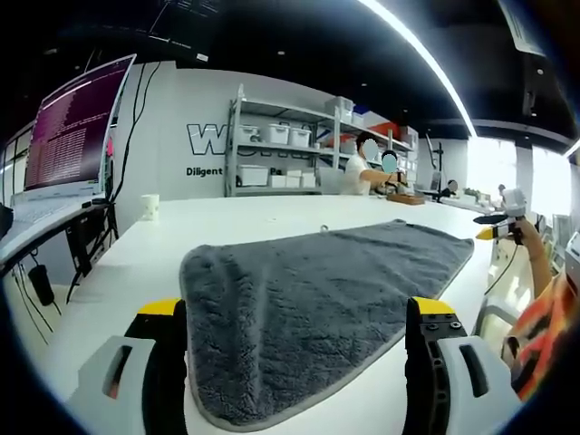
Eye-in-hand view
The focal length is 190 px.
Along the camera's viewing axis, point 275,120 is 9 ft out.
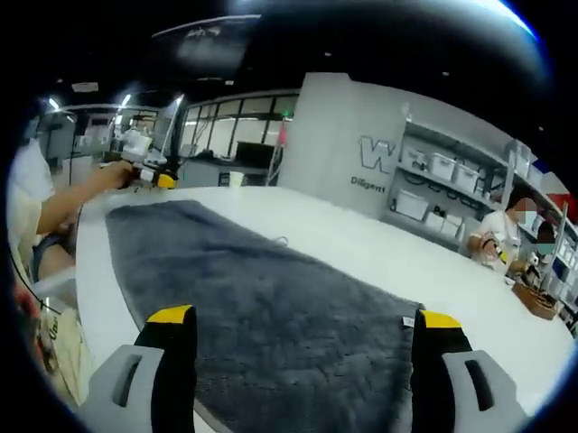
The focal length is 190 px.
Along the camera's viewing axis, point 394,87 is 7 ft out.
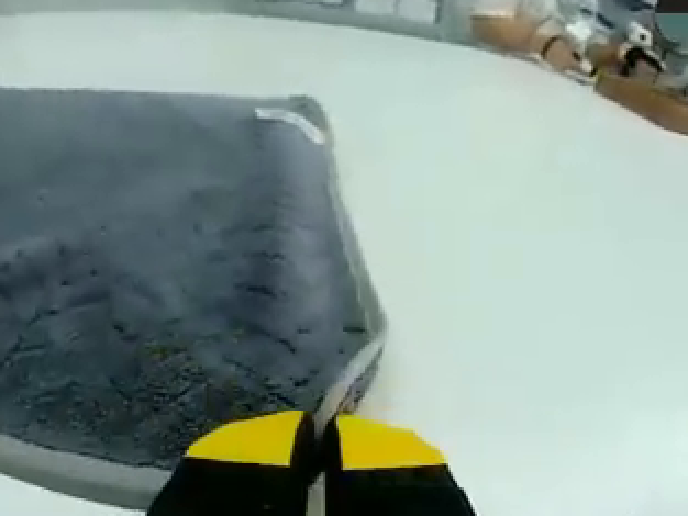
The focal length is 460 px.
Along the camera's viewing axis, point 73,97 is 1 ft out.
